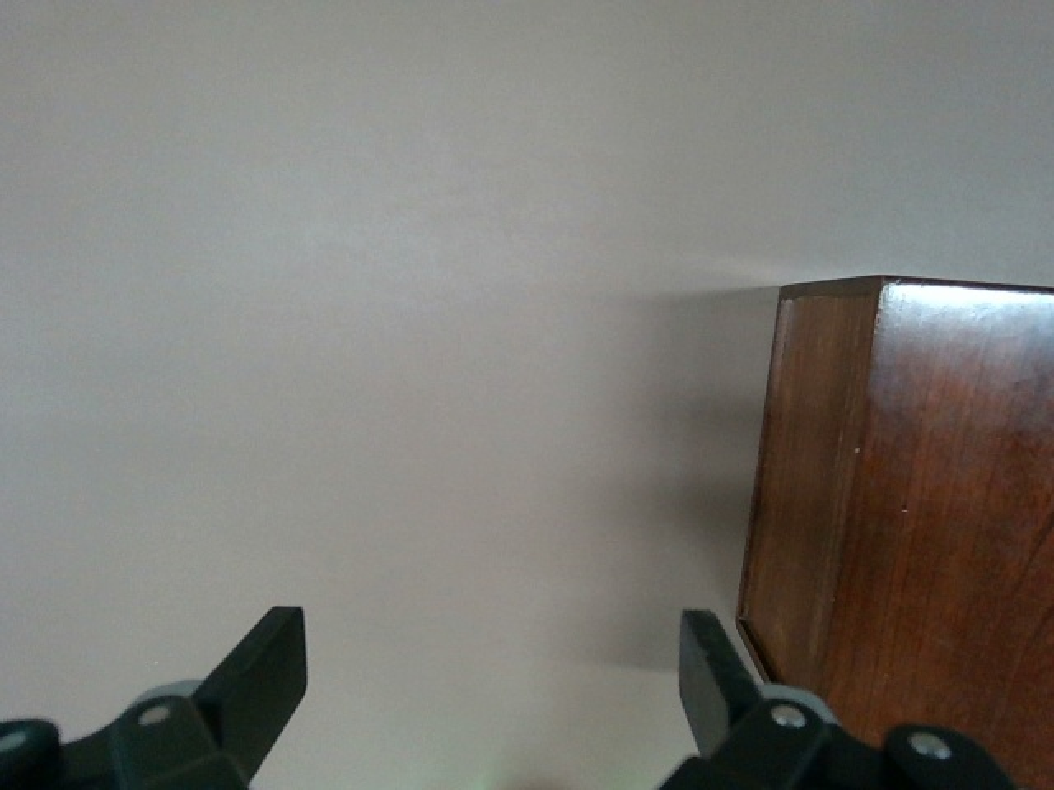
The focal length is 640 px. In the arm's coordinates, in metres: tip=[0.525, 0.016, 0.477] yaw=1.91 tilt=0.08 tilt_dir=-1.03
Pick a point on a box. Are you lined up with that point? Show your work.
Box: pixel (898, 511)
Where the gripper would land: (560, 413)
Offset right in the picture ≈ 0.231 m
Offset up in the picture ≈ -0.041 m
Picture right, in the arm's axes = (cos(yaw), sin(yaw)) = (cos(1.91), sin(1.91)) = (-0.333, 0.943)
Picture up, in the arm's axes = (-sin(yaw), cos(yaw)) = (-0.943, -0.333)
Move = offset right · picture right + offset up · picture up = 0.231 · (-0.333, 0.943) + (-0.041) · (-0.943, -0.333) = (-0.038, 0.231) m
New position = tip + move = (0.525, 0.016) + (-0.038, 0.231) = (0.487, 0.247) m
Length of the move = √((-0.038)² + 0.231²) = 0.234 m
Lined up (within 0.02 m)? 0.234 ≥ 0.02, so no
